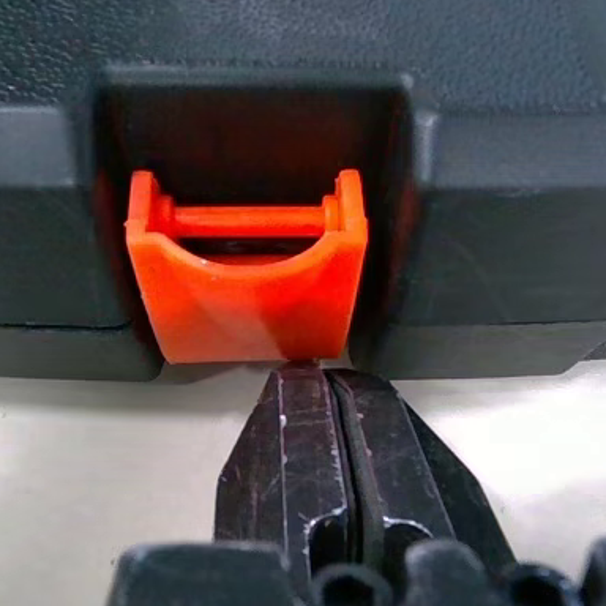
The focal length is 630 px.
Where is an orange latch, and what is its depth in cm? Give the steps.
Position in the image: (253, 300)
Edges: (133, 266), (360, 266)
Size in pixels = 360 − 133 = 227 px
Real size ≈ 2.6 cm
Distance from the camera = focal length × real size ÷ size in pixels = 630 × 2.6 ÷ 227 = 7.2 cm
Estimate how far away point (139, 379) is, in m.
0.10
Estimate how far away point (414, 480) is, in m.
0.07
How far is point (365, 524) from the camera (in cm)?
6.4
